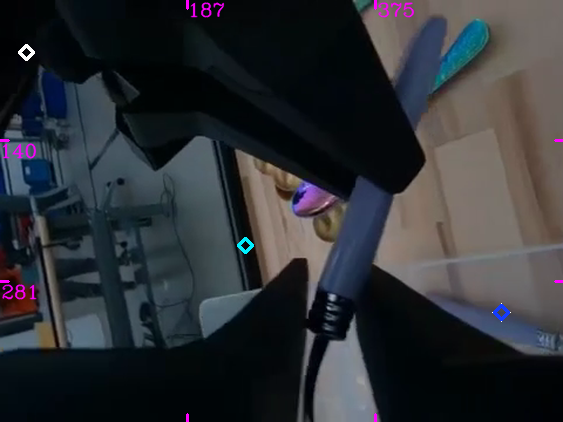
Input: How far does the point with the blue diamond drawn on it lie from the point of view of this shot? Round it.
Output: 0.23 metres
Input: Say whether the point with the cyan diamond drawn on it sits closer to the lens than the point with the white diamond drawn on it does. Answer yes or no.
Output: No
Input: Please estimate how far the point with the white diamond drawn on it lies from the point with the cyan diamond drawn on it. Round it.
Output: 0.36 metres
